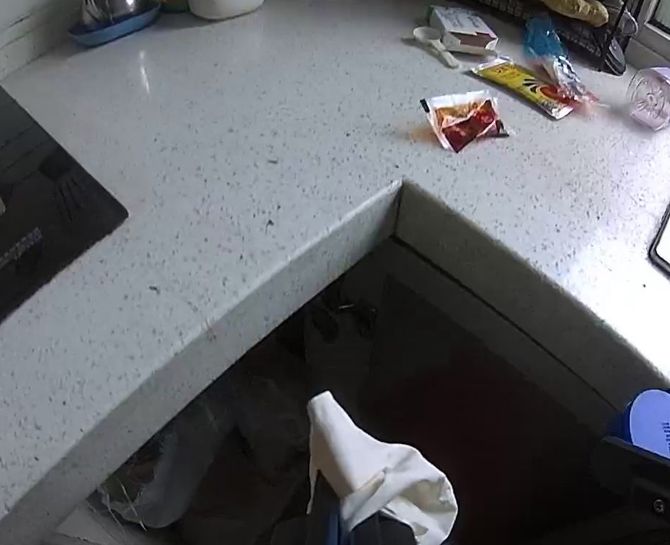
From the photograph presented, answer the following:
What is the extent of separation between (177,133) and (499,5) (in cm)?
47.4

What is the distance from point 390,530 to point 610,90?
53.0 cm

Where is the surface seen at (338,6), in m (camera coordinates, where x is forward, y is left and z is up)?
(0.492, -0.004, 0.342)

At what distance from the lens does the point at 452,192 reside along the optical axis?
0.259m

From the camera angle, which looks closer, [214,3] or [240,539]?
[214,3]

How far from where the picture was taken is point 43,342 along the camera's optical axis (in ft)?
0.613

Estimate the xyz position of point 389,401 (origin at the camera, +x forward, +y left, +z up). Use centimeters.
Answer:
(49.7, -6.3, -14.9)

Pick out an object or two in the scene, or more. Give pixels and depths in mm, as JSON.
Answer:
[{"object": "crumpled white glove", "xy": [392, 480], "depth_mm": 99}]

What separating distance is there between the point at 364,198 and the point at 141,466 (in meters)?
0.328

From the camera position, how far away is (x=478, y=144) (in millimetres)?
296

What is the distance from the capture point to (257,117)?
1.000ft

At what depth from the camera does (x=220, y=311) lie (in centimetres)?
20.1

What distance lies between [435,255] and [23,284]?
248 mm

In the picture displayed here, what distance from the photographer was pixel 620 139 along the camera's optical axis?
0.336 m

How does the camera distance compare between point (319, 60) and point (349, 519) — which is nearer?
point (349, 519)

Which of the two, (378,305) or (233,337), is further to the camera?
(378,305)

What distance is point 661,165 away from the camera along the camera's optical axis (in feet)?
1.055

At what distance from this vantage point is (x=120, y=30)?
434 mm
